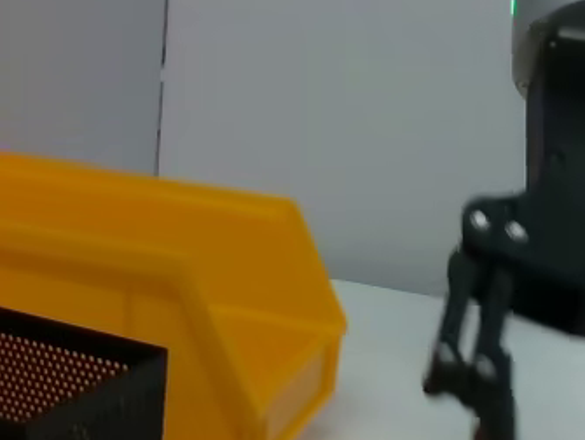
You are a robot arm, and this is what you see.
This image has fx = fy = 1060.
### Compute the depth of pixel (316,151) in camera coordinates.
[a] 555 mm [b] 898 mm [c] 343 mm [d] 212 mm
b

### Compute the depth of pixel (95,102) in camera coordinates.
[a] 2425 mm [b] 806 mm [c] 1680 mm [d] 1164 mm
b

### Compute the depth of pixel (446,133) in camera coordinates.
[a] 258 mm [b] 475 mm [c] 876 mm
c

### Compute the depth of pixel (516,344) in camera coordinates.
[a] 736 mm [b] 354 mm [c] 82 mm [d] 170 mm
a

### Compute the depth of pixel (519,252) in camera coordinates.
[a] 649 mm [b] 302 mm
b

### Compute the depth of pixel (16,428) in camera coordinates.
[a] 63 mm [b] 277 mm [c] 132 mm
b

